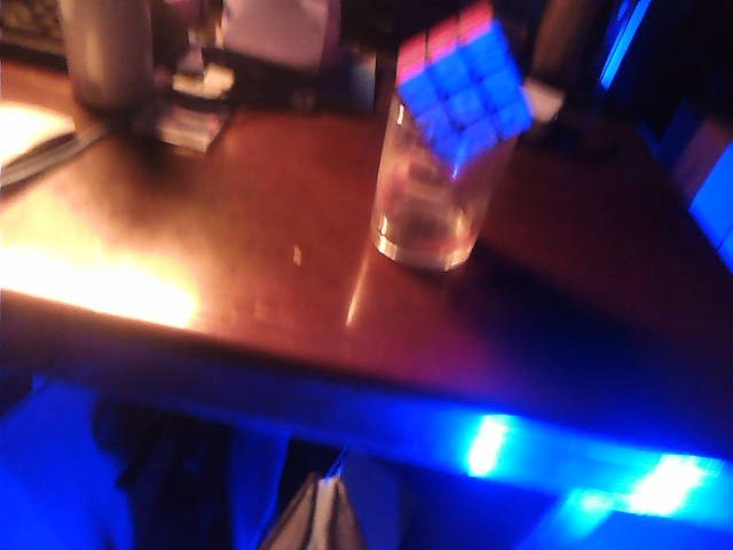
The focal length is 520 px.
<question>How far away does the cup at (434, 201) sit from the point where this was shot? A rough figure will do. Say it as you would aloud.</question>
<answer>twelve inches</answer>
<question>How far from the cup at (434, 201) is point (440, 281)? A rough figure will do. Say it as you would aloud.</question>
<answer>two inches</answer>
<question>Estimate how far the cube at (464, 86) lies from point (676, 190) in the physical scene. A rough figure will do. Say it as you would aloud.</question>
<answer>fourteen inches</answer>
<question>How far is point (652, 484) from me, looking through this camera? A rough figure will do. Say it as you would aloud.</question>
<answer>eleven inches</answer>
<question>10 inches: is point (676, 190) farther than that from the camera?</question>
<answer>yes</answer>
